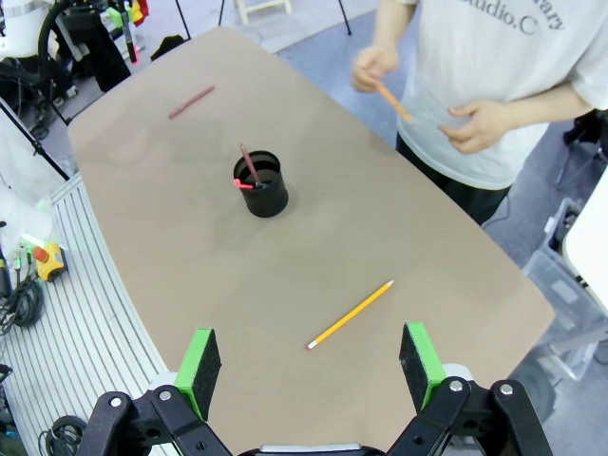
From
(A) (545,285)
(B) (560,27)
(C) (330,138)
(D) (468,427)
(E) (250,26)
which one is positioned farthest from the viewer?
(E) (250,26)

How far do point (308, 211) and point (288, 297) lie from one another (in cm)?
16.6

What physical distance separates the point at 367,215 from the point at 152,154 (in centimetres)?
51.2

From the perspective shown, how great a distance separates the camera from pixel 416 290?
0.556 meters

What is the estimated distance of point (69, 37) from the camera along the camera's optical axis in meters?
1.311

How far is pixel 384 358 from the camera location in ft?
1.689

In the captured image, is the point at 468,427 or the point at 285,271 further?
the point at 285,271

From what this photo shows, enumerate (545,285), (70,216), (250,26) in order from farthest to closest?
(250,26) > (545,285) > (70,216)

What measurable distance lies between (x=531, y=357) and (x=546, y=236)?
582 mm

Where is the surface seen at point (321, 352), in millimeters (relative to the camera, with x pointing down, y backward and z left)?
(185, -530, -27)

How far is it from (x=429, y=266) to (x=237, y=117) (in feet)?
1.746

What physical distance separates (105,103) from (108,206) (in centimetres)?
39.6

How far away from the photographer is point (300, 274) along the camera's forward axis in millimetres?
589

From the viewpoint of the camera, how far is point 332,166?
67.3cm

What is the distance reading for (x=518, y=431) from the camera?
0.066 m

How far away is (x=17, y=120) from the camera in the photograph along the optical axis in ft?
2.911

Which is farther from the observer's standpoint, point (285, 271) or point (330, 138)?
point (330, 138)

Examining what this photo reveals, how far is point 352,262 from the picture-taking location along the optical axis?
1.929 ft

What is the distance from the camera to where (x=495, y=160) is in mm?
647

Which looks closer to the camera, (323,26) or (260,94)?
(260,94)

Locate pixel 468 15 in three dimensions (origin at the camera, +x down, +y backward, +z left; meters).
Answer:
(-0.366, -0.440, -0.271)

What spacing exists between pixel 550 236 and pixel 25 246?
6.754 ft

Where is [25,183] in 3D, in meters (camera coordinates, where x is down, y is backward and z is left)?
(-0.207, -1.011, 1.087)
